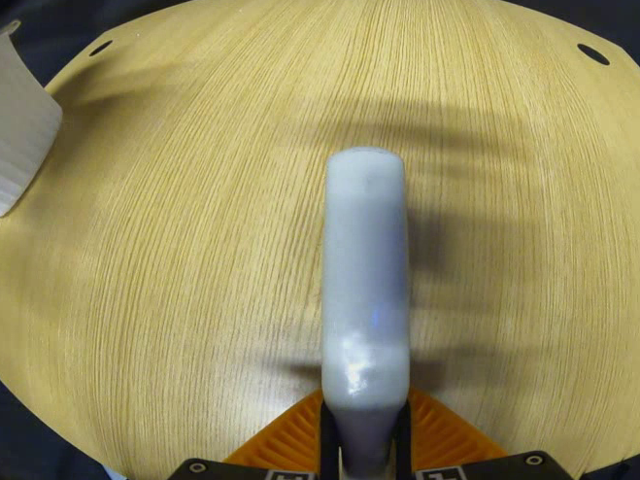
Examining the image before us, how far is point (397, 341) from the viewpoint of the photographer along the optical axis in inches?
4.02

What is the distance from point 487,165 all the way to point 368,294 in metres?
0.147

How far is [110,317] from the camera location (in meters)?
0.180

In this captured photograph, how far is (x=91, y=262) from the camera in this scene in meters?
0.197

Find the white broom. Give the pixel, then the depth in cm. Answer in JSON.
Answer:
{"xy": [364, 277], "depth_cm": 10.7}

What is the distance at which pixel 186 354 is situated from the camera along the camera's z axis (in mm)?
166

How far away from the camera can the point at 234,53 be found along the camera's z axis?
25.9 centimetres

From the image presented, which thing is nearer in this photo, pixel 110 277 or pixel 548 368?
pixel 548 368

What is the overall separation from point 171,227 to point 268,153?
0.088m

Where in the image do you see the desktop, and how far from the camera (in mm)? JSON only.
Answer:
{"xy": [168, 287], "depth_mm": 181}

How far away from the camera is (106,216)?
0.687 ft

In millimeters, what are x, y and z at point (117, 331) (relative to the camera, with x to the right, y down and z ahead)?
(-145, 69, 176)

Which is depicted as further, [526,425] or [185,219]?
[185,219]

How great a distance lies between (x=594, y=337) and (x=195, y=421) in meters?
0.266

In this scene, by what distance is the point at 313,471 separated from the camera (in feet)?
0.228

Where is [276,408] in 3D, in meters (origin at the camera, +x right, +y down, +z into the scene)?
(-0.027, 0.106, 0.149)

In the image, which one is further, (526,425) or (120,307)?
(120,307)

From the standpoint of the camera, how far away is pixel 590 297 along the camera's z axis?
0.471 ft

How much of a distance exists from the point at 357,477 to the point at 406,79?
301 mm
